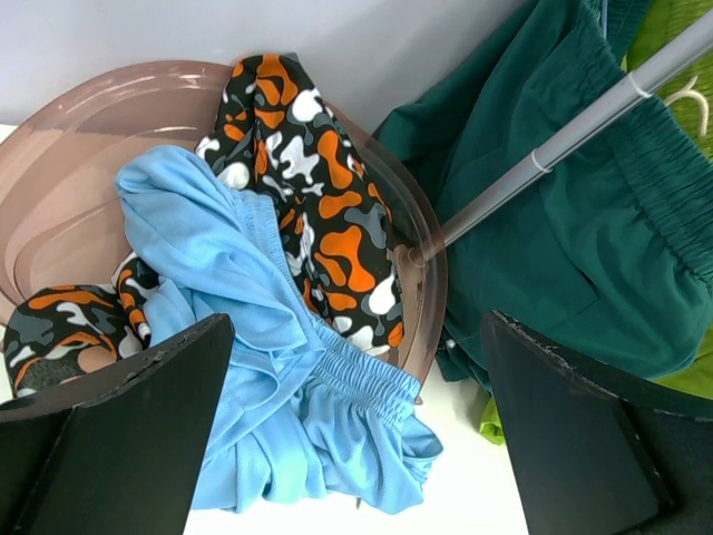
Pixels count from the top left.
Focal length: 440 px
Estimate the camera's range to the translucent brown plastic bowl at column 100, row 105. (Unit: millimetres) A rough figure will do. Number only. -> 415
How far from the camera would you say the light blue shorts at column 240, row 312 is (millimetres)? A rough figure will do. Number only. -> 385
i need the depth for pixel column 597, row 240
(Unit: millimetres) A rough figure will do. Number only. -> 302
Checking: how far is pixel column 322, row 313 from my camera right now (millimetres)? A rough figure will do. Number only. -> 448
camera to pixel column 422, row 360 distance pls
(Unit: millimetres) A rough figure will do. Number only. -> 430
